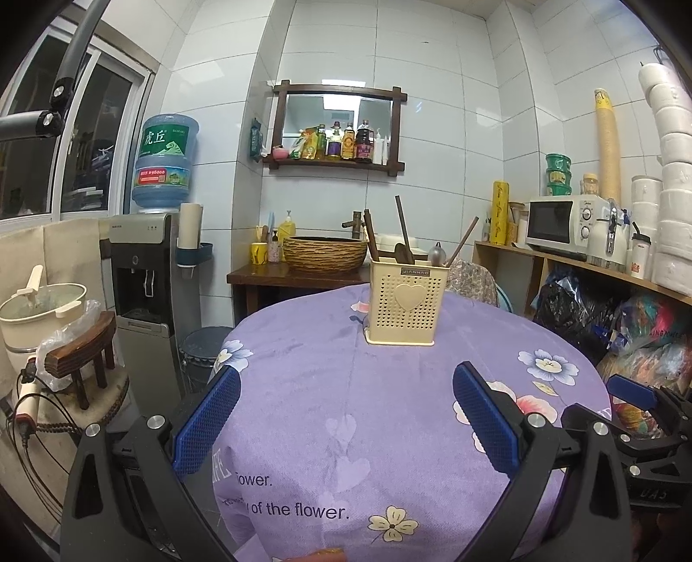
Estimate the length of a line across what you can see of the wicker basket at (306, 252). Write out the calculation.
Actual size ≈ 14.3 cm
Opposite edges: (323, 272), (325, 237)
Apparent size = √((325 - 323)² + (272 - 237)²) = 35 px
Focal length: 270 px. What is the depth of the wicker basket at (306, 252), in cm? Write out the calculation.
Depth = focal length × actual size / apparent size = 270 × 14.3 / 35 = 110.3 cm
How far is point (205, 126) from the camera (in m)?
0.900
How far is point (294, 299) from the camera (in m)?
0.711
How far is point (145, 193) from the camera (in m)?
0.743
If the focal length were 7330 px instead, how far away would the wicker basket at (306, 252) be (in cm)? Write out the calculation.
Depth = focal length × actual size / apparent size = 7330 × 14.3 / 35 = 2994.8 cm
